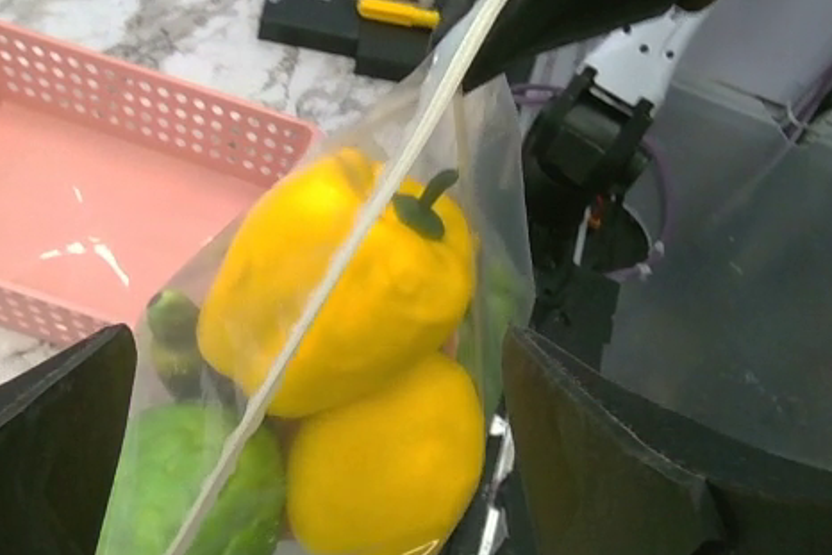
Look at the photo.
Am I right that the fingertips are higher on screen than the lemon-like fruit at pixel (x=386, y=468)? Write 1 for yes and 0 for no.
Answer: 1.
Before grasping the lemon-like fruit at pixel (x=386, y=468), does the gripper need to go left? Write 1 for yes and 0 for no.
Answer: 0
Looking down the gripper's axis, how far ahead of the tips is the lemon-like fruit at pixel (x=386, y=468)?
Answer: Approximately 0.01 meters.
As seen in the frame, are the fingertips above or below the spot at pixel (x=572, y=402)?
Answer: Above.
